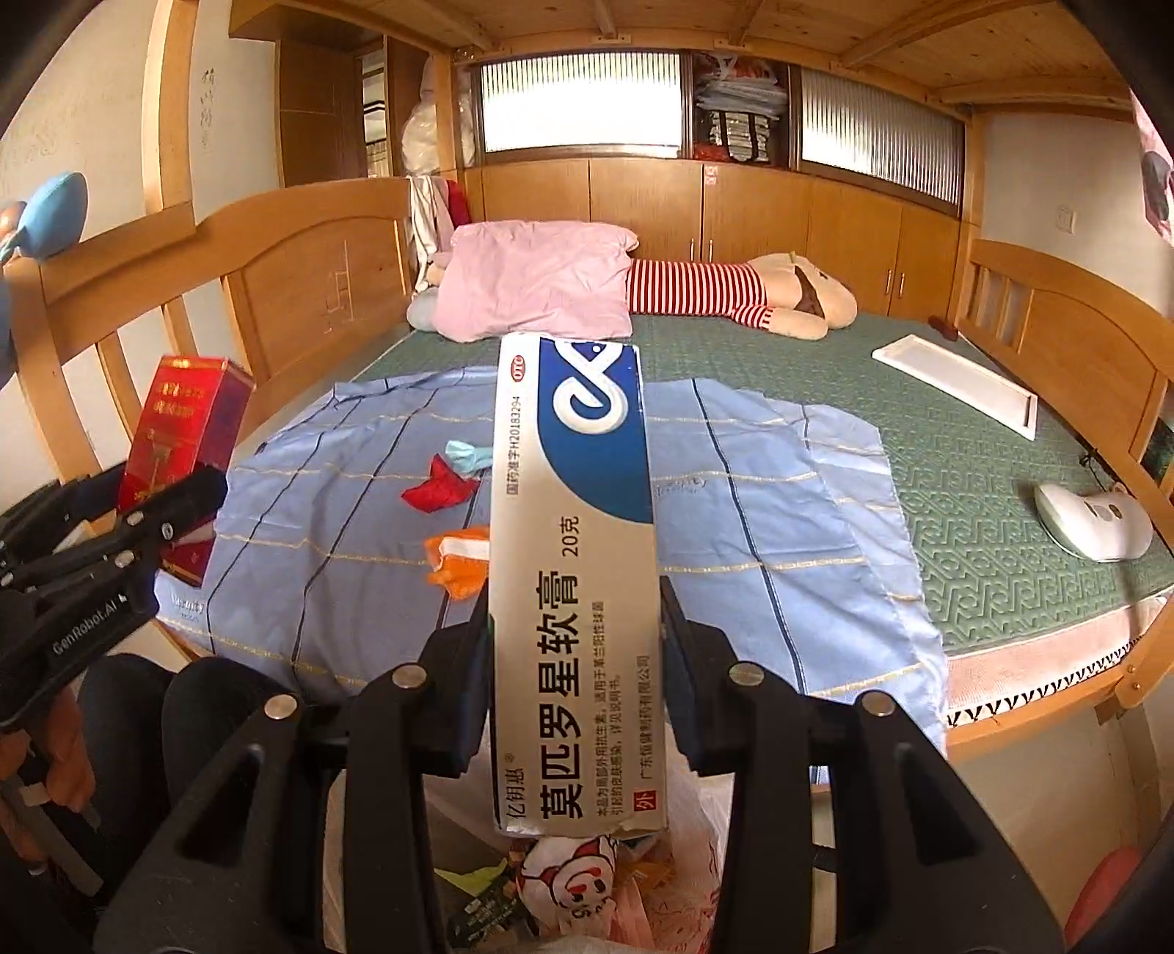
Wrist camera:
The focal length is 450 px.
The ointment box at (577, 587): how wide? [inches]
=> About 1.7 inches.
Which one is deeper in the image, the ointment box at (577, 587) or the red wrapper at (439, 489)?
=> The red wrapper.
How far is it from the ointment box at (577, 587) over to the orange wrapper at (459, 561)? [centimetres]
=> About 33.0 centimetres.
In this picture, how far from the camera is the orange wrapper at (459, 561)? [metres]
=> About 0.413 metres.
